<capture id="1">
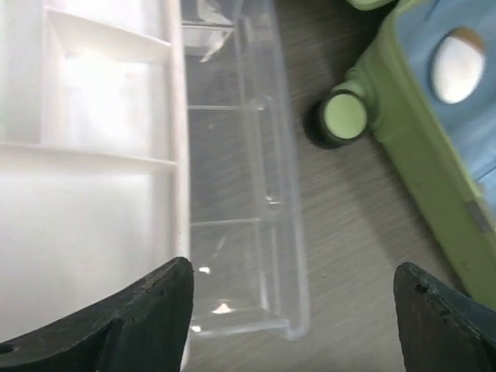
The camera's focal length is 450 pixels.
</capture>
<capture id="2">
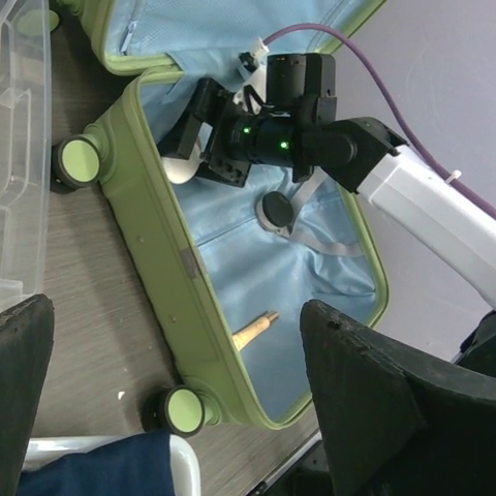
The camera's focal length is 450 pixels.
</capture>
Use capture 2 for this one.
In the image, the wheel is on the left.
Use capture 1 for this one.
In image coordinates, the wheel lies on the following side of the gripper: right.
